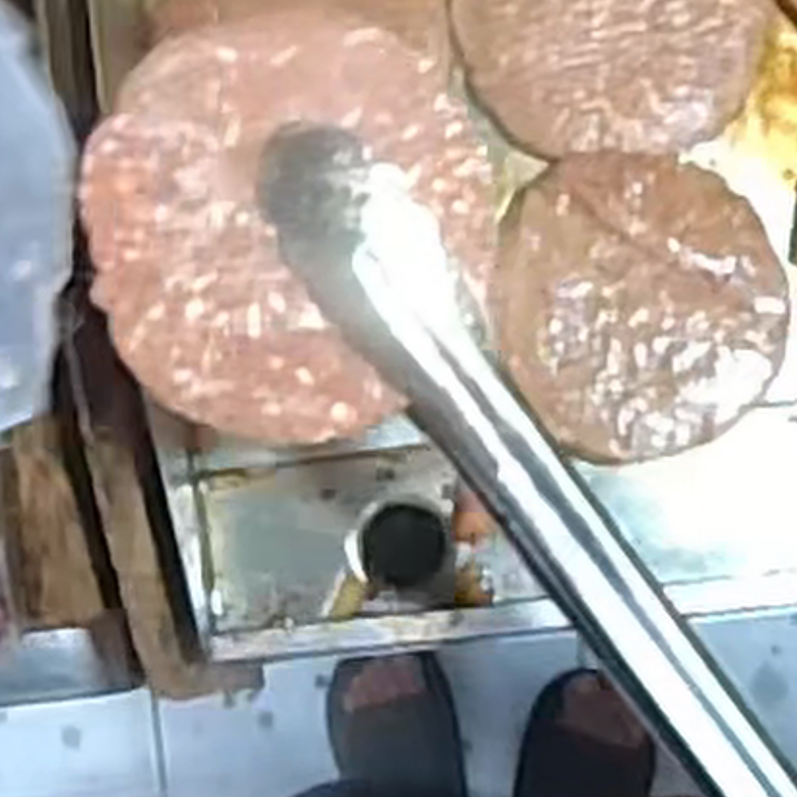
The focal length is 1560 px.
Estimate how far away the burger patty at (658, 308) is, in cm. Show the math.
Opposite edges: (639, 154), (639, 462)
Actual size ≈ 10.2 cm
Apparent size = 462 - 154 = 308 px
Depth = focal length * actual size / apparent size = 1560 * 10.2 / 308 = 51.7 cm
